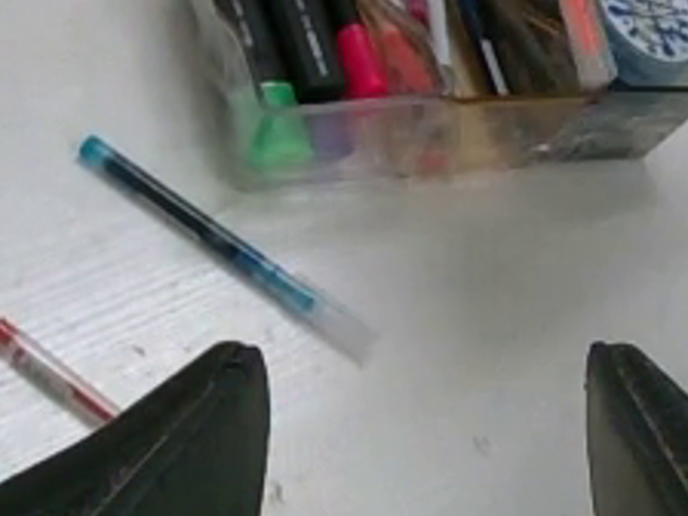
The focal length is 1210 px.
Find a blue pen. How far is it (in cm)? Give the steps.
Location: (287, 290)
Edges: (85, 145), (370, 349)
Span in the image = √((370 - 85)² + (349 - 145)²) = 350 px
Actual span ≈ 13.8 cm
Distance = focal length · actual span / span in the image = 1210 · 13.8 / 350 = 47.7 cm
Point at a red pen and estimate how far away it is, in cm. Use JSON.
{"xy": [13, 345], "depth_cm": 42.3}
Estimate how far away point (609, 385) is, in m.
0.125
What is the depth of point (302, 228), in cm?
50.3
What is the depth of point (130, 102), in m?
0.498
